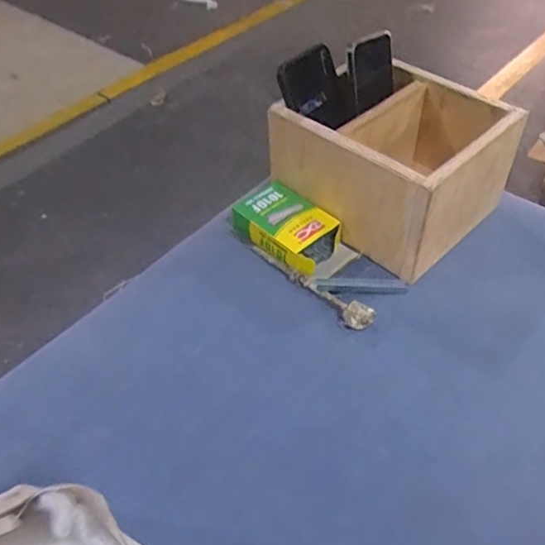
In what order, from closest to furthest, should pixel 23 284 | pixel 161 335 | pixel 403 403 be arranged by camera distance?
pixel 403 403, pixel 161 335, pixel 23 284

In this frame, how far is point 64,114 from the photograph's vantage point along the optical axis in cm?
179.5

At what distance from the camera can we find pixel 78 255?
6.317 ft

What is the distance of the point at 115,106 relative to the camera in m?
1.858

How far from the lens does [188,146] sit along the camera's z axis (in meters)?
1.959

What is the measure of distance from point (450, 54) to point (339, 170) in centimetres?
195.8

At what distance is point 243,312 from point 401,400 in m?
0.181

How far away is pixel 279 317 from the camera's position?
0.567 m

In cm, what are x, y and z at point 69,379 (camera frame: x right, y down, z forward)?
(-18.8, 9.9, 51.3)

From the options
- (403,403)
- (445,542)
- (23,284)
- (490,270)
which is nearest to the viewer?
(445,542)

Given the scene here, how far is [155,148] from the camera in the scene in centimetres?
183.9

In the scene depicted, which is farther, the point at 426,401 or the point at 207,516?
the point at 426,401

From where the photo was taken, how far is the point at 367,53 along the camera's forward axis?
61.8 centimetres

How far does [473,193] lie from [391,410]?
250mm

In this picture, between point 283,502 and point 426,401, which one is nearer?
point 283,502

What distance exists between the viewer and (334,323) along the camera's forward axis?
555 mm

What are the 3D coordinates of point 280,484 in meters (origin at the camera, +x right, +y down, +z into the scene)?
(0.007, 0.172, 0.449)

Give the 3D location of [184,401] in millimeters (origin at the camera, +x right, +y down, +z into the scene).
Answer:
(-80, 117, 502)

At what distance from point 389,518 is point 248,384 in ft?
0.551

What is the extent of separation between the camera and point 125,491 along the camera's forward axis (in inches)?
18.15

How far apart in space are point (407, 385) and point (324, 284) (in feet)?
0.444

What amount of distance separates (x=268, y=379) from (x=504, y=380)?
0.218 metres

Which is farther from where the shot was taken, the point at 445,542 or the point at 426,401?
the point at 426,401
